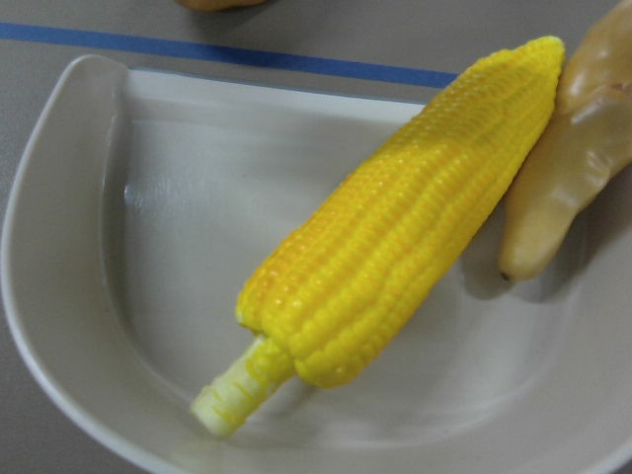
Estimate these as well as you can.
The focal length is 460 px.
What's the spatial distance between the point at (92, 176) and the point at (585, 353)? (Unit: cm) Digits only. 20.2
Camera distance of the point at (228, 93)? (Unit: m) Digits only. 0.212
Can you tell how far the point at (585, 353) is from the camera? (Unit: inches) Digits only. 6.5
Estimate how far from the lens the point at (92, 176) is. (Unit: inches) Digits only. 7.4
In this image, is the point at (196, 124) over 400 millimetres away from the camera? No.
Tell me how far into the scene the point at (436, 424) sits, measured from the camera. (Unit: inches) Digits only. 6.7
